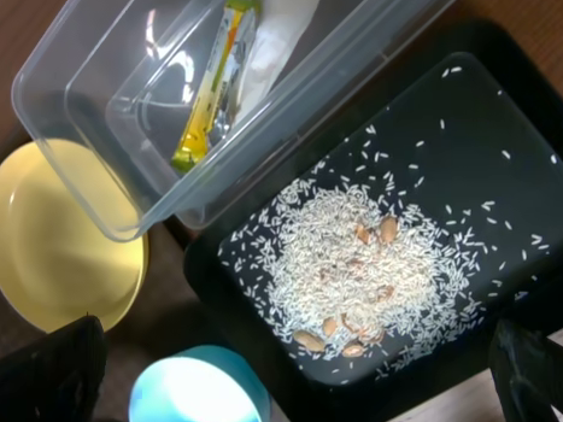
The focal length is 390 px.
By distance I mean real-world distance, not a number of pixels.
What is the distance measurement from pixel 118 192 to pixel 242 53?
0.430 ft

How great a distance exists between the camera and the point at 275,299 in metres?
0.32

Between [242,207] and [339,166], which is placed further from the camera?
[242,207]

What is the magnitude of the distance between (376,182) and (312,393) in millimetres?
182

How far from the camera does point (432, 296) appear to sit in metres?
0.28

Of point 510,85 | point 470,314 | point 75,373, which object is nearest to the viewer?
point 75,373

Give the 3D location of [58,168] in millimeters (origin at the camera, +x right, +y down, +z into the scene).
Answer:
(-139, -27, 247)

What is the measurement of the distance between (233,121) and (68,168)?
11.2 cm

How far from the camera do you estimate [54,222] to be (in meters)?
0.38

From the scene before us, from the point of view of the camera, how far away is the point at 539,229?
0.26 m

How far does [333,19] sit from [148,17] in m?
0.13

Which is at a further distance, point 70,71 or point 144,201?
point 144,201

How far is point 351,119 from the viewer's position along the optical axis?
11.22 inches

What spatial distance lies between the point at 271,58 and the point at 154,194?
146 mm

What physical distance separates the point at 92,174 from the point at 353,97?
190 mm

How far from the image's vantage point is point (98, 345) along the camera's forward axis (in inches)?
3.61

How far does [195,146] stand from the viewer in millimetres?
286

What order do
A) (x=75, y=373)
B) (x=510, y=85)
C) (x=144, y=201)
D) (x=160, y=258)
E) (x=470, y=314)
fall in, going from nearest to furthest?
(x=75, y=373) < (x=510, y=85) < (x=470, y=314) < (x=144, y=201) < (x=160, y=258)

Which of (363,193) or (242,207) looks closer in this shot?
(363,193)

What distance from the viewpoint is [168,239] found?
1.146 feet

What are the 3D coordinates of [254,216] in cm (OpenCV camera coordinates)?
(-2.1, 0.4, 32.1)

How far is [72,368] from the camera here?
0.08 m

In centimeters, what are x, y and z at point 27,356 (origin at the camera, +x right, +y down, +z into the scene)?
(-4.7, 2.7, 7.3)
